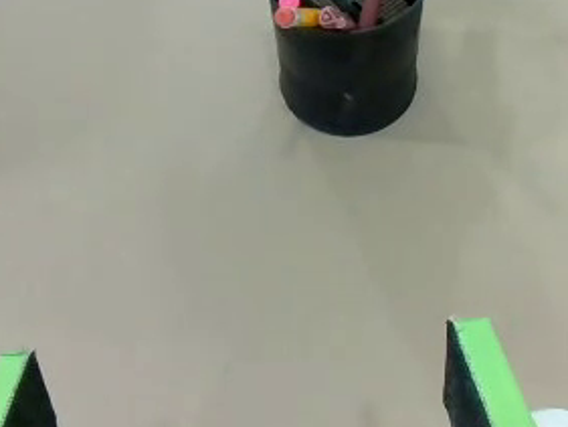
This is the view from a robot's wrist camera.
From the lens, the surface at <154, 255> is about 402 mm away.
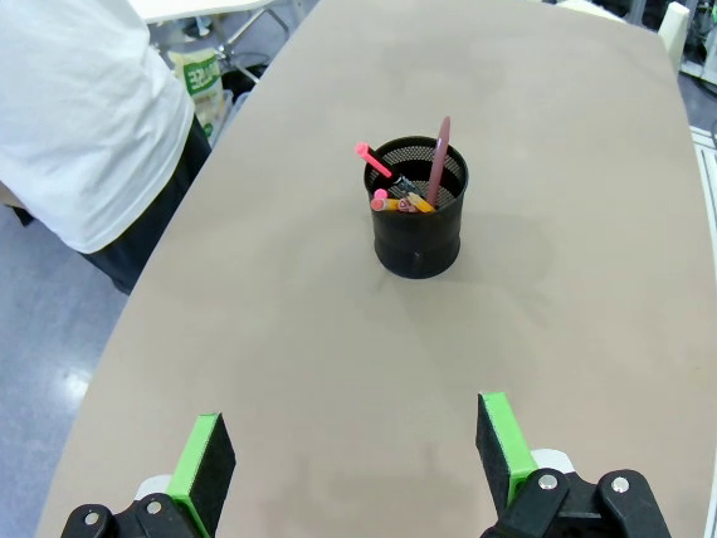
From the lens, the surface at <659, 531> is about 68 mm away.
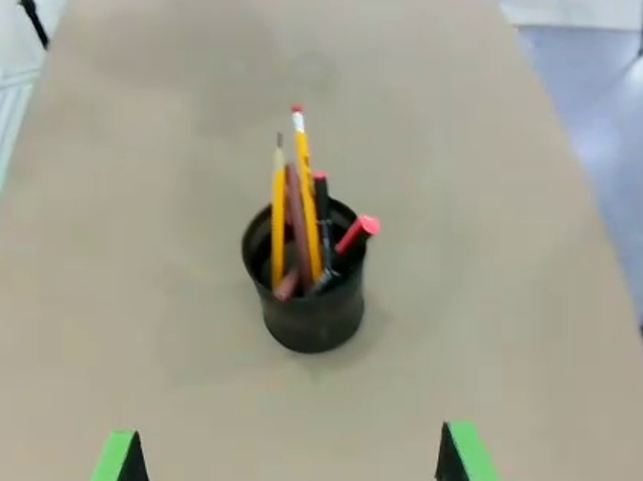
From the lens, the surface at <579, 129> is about 1809 mm away.
